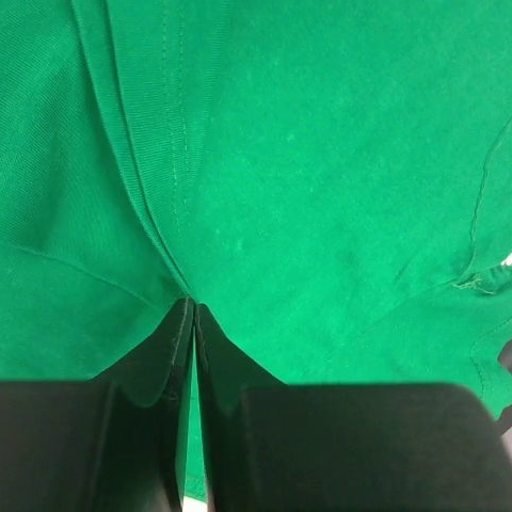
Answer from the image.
Along the tool axis, the green cloth at pixel (314, 168) sits beyond the tool tip by 2.4 inches.
Relative to the gripper, the green cloth at pixel (314, 168) is on the right.
